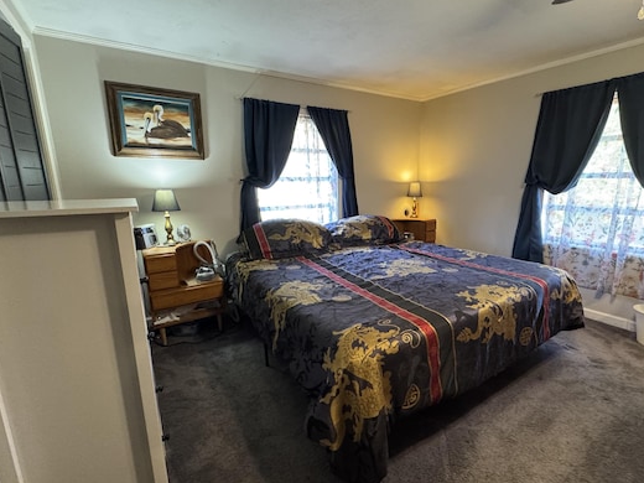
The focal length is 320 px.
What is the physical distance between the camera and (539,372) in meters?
2.10

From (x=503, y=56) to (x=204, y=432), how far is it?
3804mm

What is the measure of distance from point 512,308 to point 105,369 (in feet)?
6.46

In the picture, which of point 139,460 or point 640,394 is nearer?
point 139,460

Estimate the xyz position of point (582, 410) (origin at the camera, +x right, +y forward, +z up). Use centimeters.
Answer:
(155, 172, -100)

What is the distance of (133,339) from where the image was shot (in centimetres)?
113

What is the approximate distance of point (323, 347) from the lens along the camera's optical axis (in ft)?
4.87

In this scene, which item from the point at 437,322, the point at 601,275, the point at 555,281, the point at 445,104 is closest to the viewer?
the point at 437,322

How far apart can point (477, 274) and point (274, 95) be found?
2729 millimetres

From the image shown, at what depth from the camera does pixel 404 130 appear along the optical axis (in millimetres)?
4369

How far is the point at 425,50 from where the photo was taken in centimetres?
278

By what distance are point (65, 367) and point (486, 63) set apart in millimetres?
3840

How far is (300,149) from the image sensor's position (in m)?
3.71

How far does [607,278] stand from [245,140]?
3.77 m

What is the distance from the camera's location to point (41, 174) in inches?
92.4

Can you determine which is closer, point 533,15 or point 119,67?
point 533,15

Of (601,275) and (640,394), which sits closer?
(640,394)

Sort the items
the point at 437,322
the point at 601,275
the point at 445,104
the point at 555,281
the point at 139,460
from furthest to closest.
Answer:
the point at 445,104
the point at 601,275
the point at 555,281
the point at 437,322
the point at 139,460

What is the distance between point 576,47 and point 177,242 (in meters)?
3.99

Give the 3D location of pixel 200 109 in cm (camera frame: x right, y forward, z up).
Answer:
(-113, 316, 125)

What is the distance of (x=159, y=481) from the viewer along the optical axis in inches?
47.5

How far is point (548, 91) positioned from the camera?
3.05m

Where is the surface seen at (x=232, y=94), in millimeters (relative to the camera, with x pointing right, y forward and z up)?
(-869, 3286, 1458)
